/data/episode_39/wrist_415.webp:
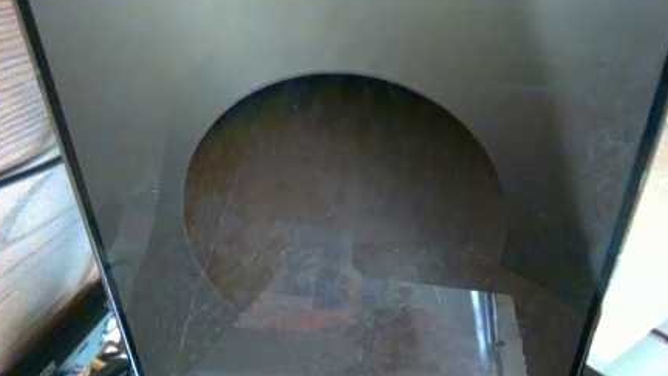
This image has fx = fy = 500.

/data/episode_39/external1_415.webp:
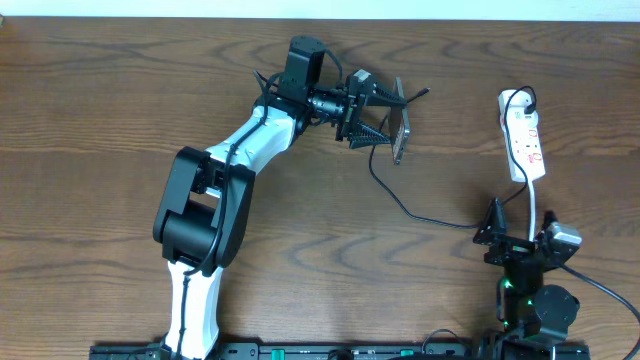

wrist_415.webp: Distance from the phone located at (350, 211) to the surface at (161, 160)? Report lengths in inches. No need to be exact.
About 1 in.
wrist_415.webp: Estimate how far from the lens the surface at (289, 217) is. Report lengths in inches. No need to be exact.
About 3 in.
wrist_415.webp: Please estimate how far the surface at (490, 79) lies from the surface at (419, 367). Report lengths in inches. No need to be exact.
About 2 in.
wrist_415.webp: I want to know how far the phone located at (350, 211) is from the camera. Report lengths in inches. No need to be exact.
About 3 in.
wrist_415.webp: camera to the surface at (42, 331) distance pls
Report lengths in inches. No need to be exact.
About 17 in.
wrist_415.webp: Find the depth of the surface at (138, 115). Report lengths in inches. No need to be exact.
About 3 in.
